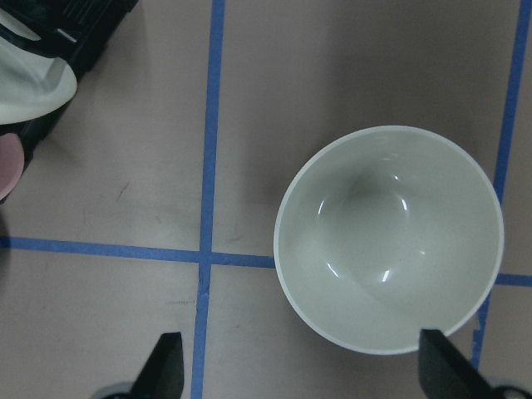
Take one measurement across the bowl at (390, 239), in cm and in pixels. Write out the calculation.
True size ~ 15.2 cm
Edges: (282, 288), (494, 190)
Apparent size = sqrt((494 - 282)**2 + (288 - 190)**2) = 234 px
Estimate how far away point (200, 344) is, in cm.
29.2
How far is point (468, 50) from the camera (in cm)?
26.4
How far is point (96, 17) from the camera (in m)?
0.251
